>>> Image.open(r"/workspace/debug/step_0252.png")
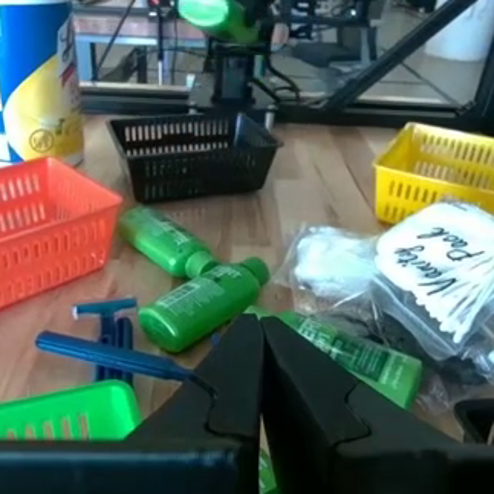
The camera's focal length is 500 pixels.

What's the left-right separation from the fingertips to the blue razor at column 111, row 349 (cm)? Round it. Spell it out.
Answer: Seven centimetres left
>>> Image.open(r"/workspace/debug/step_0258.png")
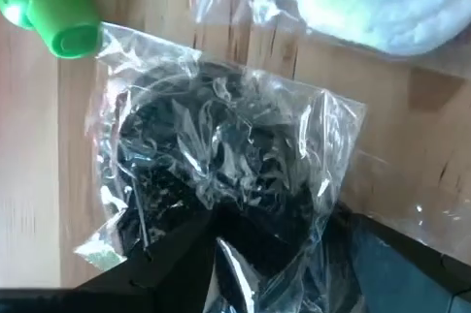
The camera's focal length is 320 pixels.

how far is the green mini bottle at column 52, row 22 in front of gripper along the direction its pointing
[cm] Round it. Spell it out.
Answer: Three centimetres
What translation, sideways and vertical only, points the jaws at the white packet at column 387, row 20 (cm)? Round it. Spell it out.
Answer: Three centimetres right / seven centimetres up
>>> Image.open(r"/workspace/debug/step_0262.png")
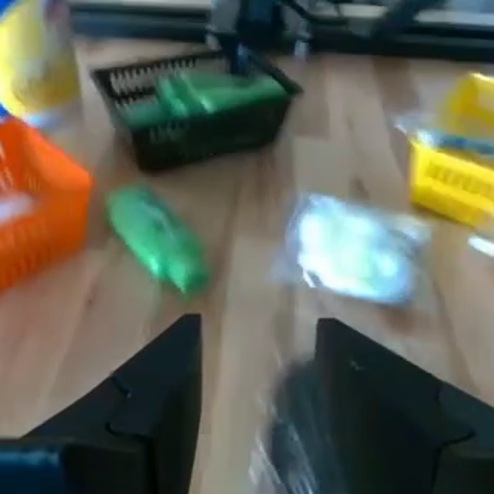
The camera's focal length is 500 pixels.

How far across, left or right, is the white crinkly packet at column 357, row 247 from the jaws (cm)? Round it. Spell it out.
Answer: Eight centimetres right
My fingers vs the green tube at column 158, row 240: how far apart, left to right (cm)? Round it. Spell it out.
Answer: Five centimetres left
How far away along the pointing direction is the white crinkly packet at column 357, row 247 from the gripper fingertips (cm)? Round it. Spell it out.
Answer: Twenty centimetres
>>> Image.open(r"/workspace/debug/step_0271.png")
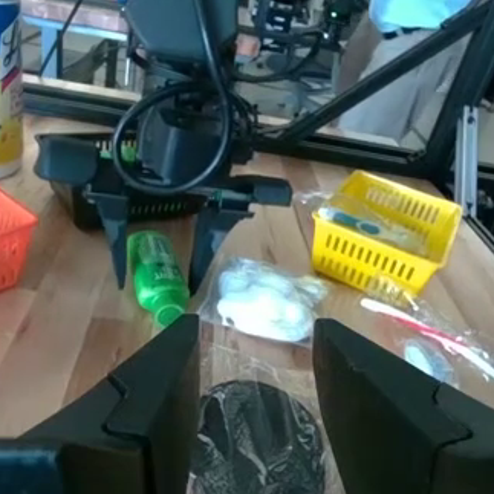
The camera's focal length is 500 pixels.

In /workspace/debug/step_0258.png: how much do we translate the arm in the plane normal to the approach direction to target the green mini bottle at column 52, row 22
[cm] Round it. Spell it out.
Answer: Eight centimetres left / seven centimetres up
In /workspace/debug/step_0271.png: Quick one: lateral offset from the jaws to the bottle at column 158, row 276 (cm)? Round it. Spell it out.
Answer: Five centimetres left
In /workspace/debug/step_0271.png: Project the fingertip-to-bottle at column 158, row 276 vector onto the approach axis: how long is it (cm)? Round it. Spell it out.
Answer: Twenty-four centimetres
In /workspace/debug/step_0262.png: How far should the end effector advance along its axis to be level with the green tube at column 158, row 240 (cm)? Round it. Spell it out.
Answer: Twenty centimetres
